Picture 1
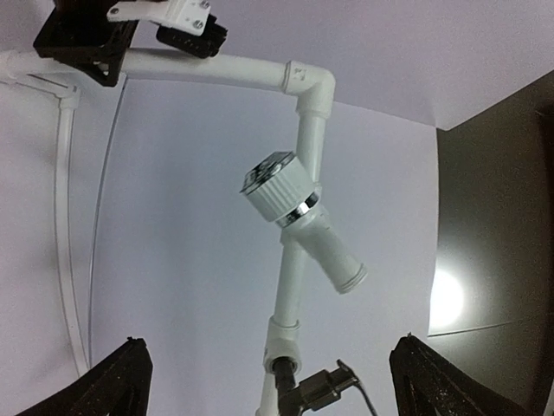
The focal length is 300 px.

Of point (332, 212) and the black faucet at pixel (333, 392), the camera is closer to the black faucet at pixel (333, 392).
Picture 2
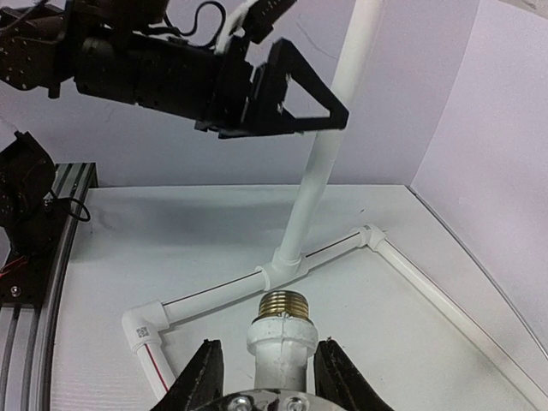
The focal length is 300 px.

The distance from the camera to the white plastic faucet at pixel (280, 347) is 9.1cm.
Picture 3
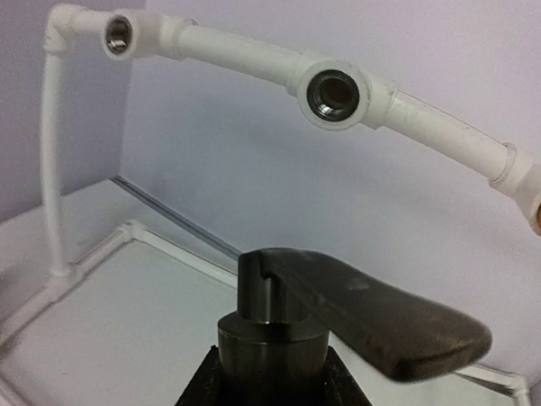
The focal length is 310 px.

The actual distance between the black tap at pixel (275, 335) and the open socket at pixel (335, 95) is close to 11.9cm.
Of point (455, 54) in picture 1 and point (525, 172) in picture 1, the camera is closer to point (455, 54) in picture 1.
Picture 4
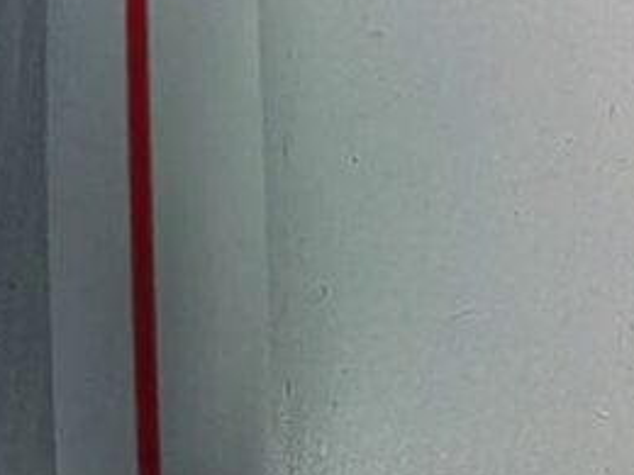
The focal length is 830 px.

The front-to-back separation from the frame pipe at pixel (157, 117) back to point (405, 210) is 4.0cm.
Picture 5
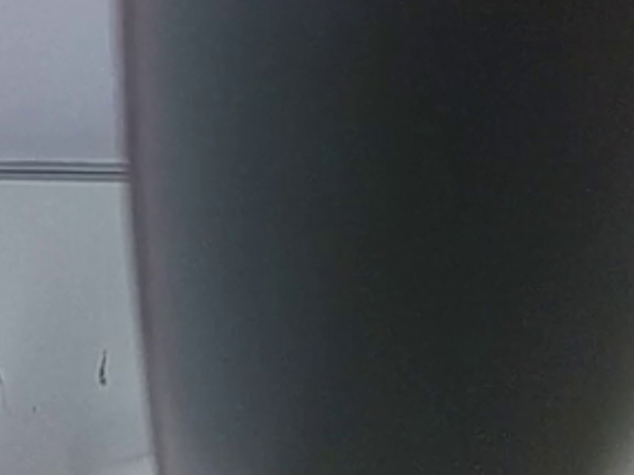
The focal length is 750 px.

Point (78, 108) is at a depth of 57.4cm.
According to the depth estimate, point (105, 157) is 56.6cm from the camera.
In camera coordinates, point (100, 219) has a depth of 50.0cm.
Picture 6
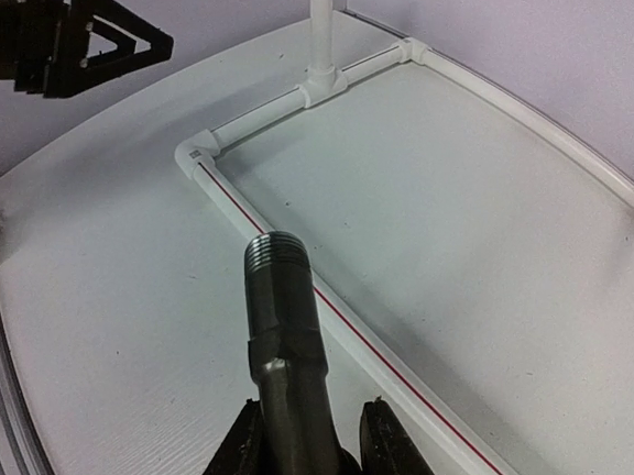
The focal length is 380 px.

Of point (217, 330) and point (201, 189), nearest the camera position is point (217, 330).
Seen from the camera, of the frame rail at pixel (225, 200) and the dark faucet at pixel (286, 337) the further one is the frame rail.
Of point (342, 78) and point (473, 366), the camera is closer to point (473, 366).
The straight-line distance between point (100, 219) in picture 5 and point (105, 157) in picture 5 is 8.4cm.
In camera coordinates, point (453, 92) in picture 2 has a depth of 56.4cm.
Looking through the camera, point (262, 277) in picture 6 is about 10.0cm away.
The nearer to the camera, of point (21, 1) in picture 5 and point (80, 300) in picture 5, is point (80, 300) in picture 5.
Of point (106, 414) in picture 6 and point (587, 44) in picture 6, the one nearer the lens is point (106, 414) in picture 6.
